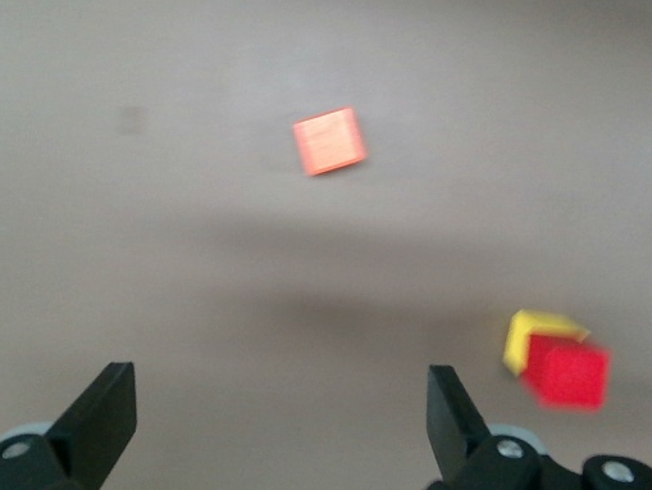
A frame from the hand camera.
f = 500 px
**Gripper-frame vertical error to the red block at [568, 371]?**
down 10.8 centimeters

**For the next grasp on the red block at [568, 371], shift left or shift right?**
right

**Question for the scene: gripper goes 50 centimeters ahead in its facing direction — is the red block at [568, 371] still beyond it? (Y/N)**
N

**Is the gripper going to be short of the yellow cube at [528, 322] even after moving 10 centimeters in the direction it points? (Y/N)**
Y

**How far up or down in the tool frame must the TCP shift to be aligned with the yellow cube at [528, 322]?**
down 9.5 centimeters

